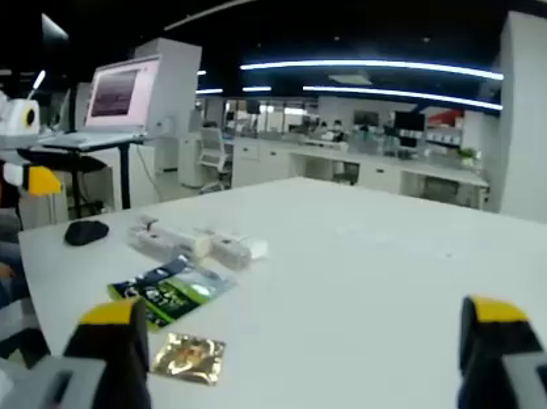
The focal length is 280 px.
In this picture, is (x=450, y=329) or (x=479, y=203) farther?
(x=479, y=203)

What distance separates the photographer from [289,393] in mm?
204

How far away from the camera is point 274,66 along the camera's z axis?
15.506 ft

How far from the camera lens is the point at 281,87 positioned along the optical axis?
487.0cm

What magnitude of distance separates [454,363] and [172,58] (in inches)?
208.38

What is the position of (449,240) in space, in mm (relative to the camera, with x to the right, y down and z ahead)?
(422, 96, 568)

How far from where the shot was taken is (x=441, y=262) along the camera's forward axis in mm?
457

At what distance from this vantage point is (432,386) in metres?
0.192

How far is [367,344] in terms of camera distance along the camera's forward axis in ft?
0.874

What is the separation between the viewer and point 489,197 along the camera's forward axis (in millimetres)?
2293

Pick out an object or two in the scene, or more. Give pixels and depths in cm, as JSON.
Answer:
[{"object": "tubes", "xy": [197, 243], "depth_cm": 43.7}, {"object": "sachet", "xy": [172, 290], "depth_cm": 34.2}]

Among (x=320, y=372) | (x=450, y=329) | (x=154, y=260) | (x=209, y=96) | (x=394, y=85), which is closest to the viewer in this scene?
(x=320, y=372)

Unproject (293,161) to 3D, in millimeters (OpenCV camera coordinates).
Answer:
(215, -471, 3015)

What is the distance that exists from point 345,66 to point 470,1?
2805 millimetres

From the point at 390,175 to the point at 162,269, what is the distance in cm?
232.4

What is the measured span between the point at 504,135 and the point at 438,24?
5.655ft

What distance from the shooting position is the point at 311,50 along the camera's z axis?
4.415 m

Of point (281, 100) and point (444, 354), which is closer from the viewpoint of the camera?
point (444, 354)
